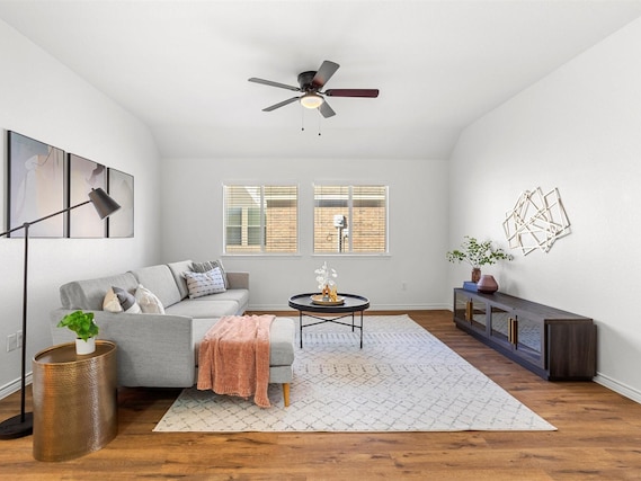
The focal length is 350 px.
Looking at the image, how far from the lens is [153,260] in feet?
17.6

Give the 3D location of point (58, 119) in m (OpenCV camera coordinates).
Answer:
(-2.50, -1.14, 3.19)

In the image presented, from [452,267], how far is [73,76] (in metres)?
5.74

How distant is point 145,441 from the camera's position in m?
2.06

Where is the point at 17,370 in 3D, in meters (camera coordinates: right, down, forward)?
(-2.47, 1.05, 2.72)

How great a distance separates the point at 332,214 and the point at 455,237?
2063 mm

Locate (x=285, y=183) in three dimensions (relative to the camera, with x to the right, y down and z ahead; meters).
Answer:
(-0.60, -0.98, 5.89)

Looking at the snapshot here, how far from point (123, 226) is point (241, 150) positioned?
2197 millimetres

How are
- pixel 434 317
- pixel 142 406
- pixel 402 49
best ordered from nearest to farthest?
pixel 142 406
pixel 402 49
pixel 434 317

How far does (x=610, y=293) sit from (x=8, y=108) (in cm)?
512

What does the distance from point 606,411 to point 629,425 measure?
0.18m

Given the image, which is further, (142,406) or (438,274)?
(438,274)

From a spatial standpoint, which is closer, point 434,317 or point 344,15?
point 344,15

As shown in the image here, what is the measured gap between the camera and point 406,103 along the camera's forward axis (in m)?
4.38

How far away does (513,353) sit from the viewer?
355cm

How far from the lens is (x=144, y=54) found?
3053 mm

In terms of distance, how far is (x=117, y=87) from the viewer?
375cm

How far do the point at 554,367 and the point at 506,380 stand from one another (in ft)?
1.38

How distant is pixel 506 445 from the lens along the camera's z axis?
2130mm

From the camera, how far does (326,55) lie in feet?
10.3

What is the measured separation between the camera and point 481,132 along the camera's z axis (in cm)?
501

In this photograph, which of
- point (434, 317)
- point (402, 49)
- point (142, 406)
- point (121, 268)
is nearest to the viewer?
point (142, 406)

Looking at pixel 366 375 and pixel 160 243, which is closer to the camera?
pixel 366 375
